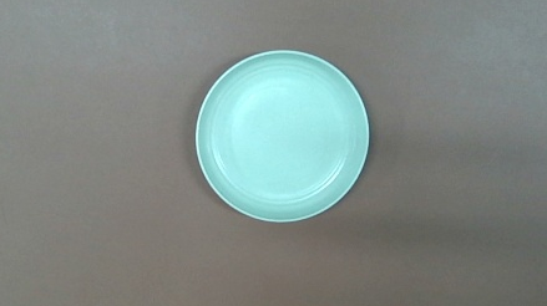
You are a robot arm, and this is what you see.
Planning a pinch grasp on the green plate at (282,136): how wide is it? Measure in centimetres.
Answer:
~20.0 cm
